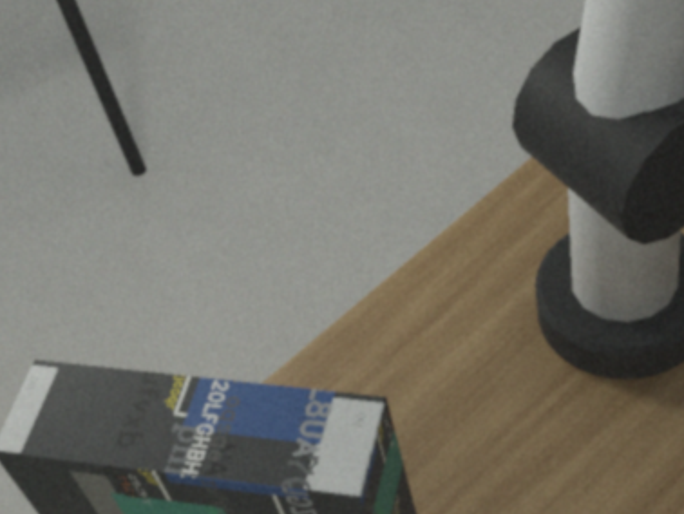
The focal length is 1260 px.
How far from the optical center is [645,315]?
814 millimetres

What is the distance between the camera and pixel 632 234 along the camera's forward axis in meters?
0.710

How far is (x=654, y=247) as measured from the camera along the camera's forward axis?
2.504 feet

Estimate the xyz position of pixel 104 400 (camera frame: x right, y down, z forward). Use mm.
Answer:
(-129, 78, 687)

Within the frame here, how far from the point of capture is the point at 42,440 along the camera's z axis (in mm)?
677

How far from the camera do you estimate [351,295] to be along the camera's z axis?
6.401ft

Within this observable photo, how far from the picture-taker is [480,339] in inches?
34.26

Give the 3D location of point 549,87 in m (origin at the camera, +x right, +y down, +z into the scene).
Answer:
(0.119, -0.097, 0.721)

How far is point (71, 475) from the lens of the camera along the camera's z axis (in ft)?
2.223

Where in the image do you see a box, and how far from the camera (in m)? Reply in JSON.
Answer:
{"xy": [219, 489], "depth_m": 0.649}

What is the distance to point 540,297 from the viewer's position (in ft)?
2.765

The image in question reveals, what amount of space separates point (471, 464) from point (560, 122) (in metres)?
0.234
